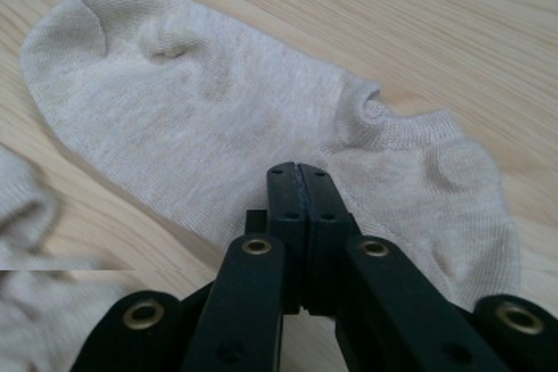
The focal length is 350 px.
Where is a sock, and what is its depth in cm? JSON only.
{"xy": [177, 97], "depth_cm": 10.9}
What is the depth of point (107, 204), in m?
0.110
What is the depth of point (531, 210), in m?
0.117
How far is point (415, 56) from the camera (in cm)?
14.5
